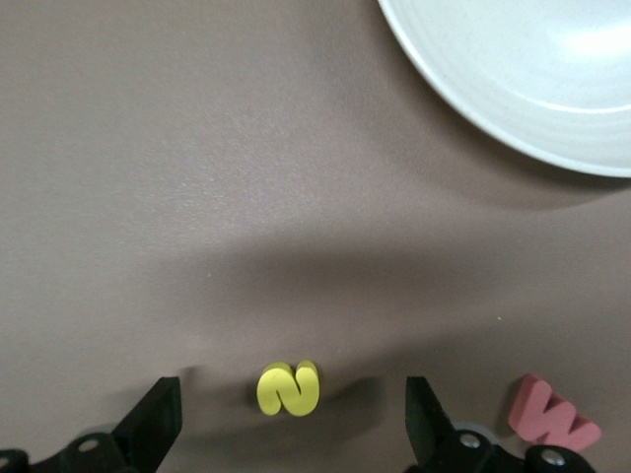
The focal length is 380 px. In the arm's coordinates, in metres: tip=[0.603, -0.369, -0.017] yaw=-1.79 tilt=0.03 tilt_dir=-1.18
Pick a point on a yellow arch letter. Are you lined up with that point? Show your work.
Yellow arch letter: at (279, 388)
Where the gripper would land: (294, 385)
Error right in the image ≈ -0.005 m
Error up in the image ≈ 0.005 m
Image right, in the arm's axes = (cos(yaw), sin(yaw)) = (cos(-1.79), sin(-1.79)) = (-0.217, -0.976)
Image up, in the arm's axes = (-sin(yaw), cos(yaw)) = (0.976, -0.217)
Move = error right * image right + error up * image up = -0.005 * (-0.217, -0.976) + 0.005 * (0.976, -0.217) = (0.006, 0.004) m
Target = tip + move = (0.603, -0.369) + (0.006, 0.004) = (0.609, -0.365) m
Distance to move = sqrt(0.006^2 + 0.004^2) = 0.007 m
Lined up (within 0.02 m)? 0.007 < 0.02, so yes
